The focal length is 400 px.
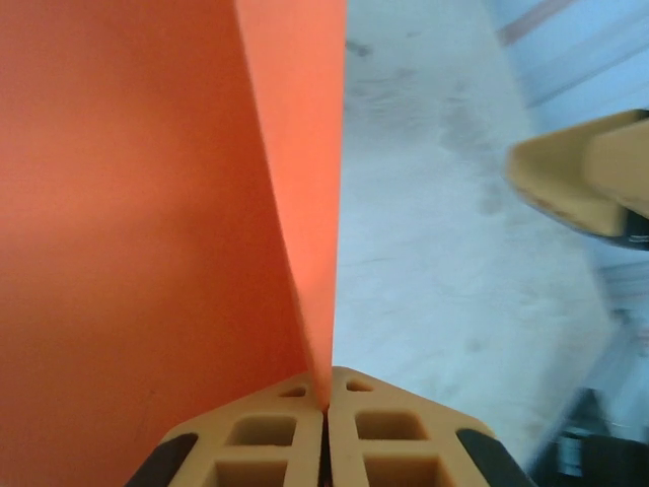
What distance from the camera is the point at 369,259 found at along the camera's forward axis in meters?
0.329

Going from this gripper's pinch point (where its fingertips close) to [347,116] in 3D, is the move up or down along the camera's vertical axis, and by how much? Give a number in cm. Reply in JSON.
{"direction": "up", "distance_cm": 14.6}

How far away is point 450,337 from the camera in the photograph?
1.195 ft

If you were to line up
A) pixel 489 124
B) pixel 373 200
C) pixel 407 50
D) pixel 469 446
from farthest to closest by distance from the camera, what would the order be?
pixel 489 124 > pixel 407 50 > pixel 373 200 > pixel 469 446

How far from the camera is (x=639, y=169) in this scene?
4.58 inches

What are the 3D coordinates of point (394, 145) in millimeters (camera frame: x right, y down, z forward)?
(72, -92, 382)

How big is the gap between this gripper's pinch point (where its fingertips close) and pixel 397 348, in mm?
244

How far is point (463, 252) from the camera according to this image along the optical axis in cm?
40.6

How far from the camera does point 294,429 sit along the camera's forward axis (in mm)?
67

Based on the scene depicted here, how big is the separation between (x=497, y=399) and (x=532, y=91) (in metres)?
0.466

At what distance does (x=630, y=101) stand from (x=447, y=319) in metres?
0.424

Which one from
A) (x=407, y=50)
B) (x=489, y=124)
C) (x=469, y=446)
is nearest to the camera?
(x=469, y=446)

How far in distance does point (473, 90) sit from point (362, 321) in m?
0.351

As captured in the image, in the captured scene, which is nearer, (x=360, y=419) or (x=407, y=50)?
(x=360, y=419)

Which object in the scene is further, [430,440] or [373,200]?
[373,200]

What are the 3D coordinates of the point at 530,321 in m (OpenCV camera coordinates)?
(0.240, 0.091, 0.447)

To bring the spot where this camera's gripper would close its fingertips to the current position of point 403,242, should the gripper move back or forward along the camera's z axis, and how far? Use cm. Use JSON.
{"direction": "forward", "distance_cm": 26.3}

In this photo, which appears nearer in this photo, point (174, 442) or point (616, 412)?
point (174, 442)

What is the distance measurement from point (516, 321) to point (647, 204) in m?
0.349

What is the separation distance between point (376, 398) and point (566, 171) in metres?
0.157

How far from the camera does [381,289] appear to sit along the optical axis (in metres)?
0.329

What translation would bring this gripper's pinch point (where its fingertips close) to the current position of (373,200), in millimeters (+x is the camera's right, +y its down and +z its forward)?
(46, -70, 255)

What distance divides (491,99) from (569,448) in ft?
1.372

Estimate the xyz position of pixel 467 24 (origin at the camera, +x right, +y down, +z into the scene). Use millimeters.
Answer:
(200, -292, 530)

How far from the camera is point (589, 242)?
0.592 meters

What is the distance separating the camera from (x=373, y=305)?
1.050ft

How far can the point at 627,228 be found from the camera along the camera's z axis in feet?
0.599
